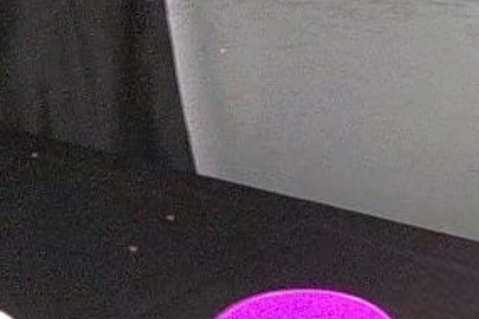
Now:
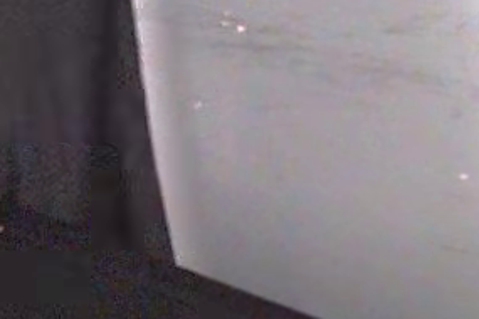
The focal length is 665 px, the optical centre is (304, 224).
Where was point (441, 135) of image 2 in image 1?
[460, 56]
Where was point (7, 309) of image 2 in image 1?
[43, 209]
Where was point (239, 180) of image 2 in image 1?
[264, 123]
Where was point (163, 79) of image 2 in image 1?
[188, 29]
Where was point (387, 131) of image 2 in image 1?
[407, 58]
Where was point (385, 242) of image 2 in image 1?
[408, 172]
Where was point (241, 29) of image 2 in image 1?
out of view
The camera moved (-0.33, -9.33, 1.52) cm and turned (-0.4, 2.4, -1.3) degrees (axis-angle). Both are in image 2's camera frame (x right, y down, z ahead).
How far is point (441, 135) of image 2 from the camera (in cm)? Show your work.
Same point in image 1: (460, 56)
Lens distortion: small
Corrected for the turn = (460, 56) rotated by (0.4, -2.4, 1.3) degrees = (435, 56)
Disparity in y = 56 - 135 = -79 px
Pixels from centre = 56 - 224 = -168 px
Depth = (focal length × move down - pixels from centre × move ahead) / disparity = (665 × (-9.33) - (-168) × 1.52) / (-79) = (-6204.45 - (-255.36)) / (-79) = -5949.09 / (-79) = 75.3 cm
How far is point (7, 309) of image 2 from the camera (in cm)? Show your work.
Same point in image 1: (43, 209)
Lens distortion: small
Corrected for the turn = (43, 209) rotated by (0.4, -2.4, 1.3) degrees = (11, 198)
Disparity in y = 198 - 309 = -111 px
Pixels from centre = 198 - 224 = -26 px
Depth = (focal length × move down - pixels from centre × move ahead) / disparity = (665 × (-9.33) - (-26) × 1.52) / (-111) = (-6204.45 - (-39.52)) / (-111) = -6164.93 / (-111) = 55.5 cm
